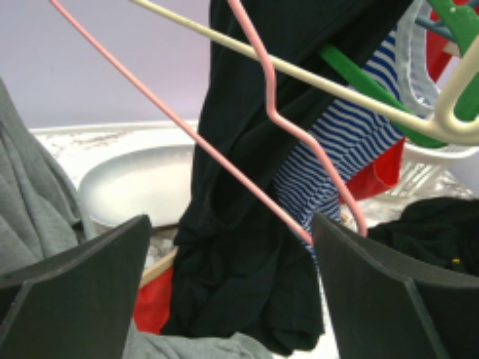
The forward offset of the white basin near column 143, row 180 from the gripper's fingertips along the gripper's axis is 28.2 centimeters.
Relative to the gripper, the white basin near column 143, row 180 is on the left.
